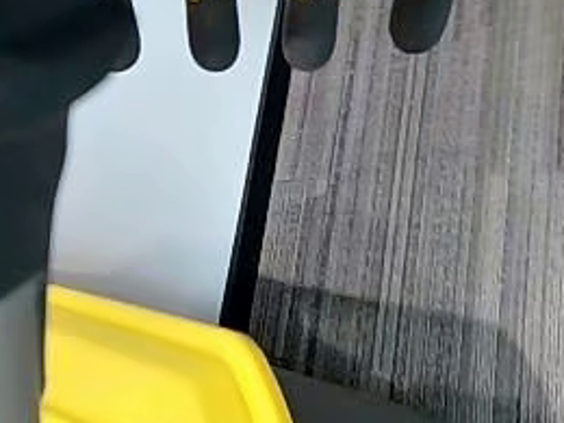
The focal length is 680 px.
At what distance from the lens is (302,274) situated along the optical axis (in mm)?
810

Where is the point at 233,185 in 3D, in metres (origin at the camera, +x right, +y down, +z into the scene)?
(-0.059, -0.032, 0.816)

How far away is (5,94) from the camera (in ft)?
0.163

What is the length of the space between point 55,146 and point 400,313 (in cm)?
70.1

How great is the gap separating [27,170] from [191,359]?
30.4 centimetres

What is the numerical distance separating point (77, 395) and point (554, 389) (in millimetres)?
453

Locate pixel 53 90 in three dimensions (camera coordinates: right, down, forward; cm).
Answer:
(-1.9, -1.0, 5.6)

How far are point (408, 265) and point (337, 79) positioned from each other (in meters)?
0.258

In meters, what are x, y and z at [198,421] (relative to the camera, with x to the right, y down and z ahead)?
(-0.041, 0.102, 0.333)

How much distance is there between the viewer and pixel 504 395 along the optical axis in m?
0.672

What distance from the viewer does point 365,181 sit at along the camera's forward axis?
80.5 cm

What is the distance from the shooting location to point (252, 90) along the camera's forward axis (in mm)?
859

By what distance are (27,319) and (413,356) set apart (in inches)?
27.00

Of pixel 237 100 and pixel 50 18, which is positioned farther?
pixel 237 100

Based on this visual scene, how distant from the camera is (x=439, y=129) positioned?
0.777m

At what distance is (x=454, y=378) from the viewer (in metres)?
0.698

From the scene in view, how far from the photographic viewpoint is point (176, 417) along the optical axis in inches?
13.36

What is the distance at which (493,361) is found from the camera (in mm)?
685

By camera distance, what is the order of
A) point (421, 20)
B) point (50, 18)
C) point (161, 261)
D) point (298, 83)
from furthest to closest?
1. point (298, 83)
2. point (161, 261)
3. point (421, 20)
4. point (50, 18)

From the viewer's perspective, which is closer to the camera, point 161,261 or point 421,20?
point 421,20

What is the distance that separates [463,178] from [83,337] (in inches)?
18.93

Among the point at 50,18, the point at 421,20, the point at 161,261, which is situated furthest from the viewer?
the point at 161,261
